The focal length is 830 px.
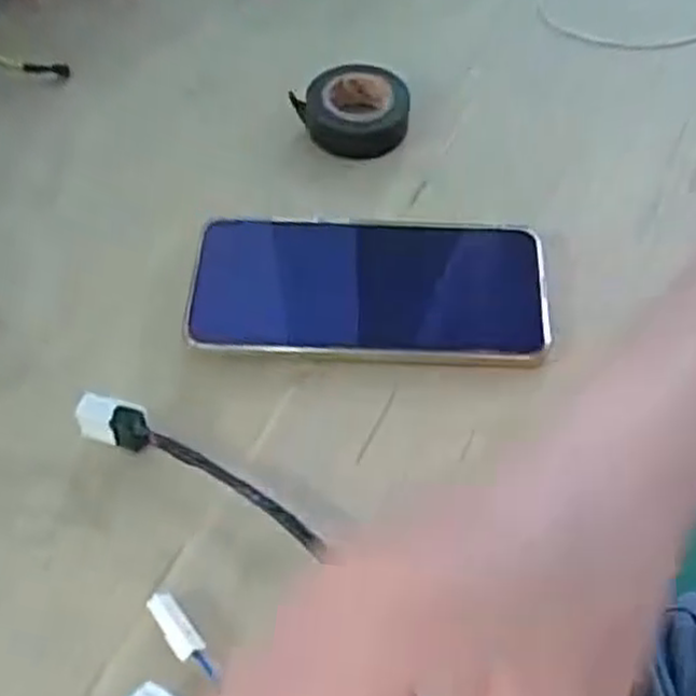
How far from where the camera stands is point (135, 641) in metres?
0.312

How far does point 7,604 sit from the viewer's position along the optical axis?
320 millimetres

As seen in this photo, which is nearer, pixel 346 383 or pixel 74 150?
pixel 346 383

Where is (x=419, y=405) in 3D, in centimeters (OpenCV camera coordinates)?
(3.2, 2.6, 36.6)

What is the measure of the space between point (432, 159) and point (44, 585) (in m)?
0.283

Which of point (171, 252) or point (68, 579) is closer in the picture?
point (68, 579)

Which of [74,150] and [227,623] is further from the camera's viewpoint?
[74,150]

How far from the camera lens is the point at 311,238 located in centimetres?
40.1

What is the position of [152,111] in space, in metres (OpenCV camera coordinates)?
(-0.110, -0.133, 0.474)

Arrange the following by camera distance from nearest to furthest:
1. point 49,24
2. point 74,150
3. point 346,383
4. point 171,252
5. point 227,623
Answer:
point 227,623, point 346,383, point 171,252, point 74,150, point 49,24

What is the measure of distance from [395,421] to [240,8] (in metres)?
0.293

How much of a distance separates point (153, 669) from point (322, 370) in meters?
0.139

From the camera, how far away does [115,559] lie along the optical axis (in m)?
0.328

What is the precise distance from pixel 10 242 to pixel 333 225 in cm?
16.5

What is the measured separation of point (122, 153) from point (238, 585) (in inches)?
10.64

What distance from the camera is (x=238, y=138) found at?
475 millimetres

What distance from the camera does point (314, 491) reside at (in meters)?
0.333

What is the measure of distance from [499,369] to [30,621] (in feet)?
0.709

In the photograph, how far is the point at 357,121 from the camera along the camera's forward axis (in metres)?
0.432

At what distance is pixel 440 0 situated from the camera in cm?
54.2

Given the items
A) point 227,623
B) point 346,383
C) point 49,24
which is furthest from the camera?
point 49,24

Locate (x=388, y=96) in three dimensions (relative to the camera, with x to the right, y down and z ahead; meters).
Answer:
(0.022, -0.136, 0.453)

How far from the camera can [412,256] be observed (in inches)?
15.83
